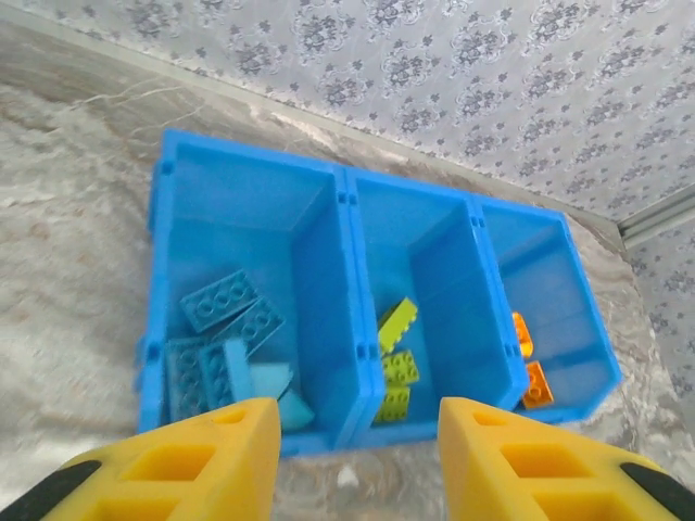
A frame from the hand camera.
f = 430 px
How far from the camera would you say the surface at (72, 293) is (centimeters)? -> about 34.6 cm
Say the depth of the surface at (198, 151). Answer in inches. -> about 13.0 in
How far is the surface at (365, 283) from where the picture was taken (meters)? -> about 0.346 m
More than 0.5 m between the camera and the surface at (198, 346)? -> no
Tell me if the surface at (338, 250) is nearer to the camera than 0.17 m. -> no
